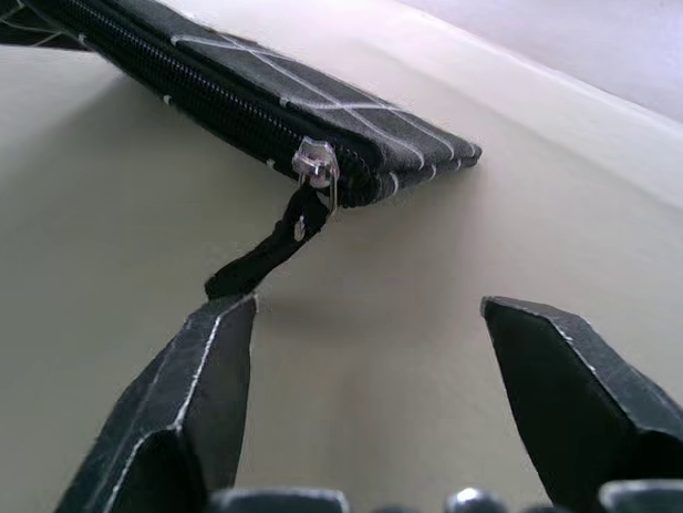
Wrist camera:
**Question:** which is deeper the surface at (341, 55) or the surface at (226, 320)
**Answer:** The surface at (341, 55) is further away.

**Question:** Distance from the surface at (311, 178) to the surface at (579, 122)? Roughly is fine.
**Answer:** Estimated: 17 cm.

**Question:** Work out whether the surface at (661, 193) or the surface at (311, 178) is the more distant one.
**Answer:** The surface at (661, 193).

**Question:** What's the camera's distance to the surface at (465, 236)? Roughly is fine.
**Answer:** Close to 17 cm.

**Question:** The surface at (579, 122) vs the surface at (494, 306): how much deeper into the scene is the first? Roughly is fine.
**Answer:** My estimate is 11 cm.

